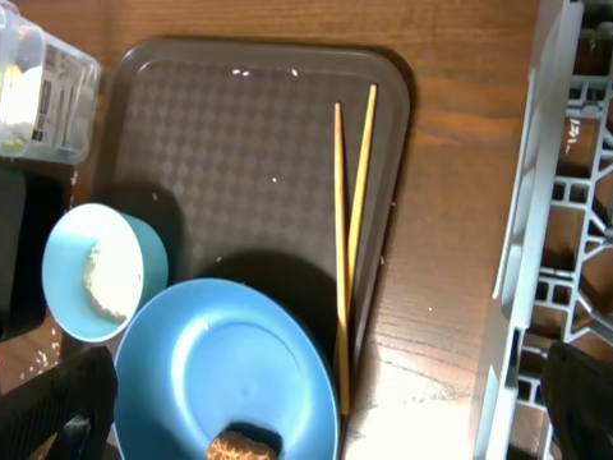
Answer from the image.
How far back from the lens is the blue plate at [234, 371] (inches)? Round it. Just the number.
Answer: 14
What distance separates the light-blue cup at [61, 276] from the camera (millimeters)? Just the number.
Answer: 405
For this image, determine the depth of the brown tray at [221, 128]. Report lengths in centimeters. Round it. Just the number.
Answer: 38
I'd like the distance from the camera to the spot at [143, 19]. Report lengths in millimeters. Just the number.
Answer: 425
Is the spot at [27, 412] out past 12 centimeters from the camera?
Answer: no
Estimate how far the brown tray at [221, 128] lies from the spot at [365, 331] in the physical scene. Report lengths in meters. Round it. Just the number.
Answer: 0.22
